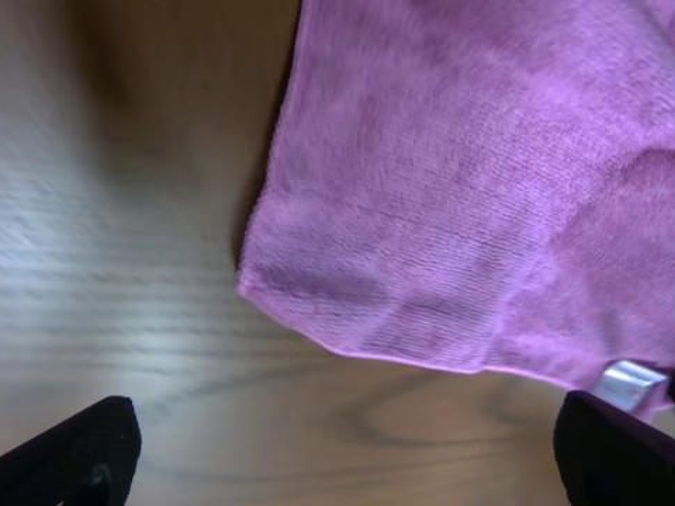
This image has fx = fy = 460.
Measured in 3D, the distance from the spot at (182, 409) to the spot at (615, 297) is 22.2 cm.
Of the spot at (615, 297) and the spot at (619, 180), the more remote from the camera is the spot at (615, 297).
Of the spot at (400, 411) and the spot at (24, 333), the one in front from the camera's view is the spot at (24, 333).
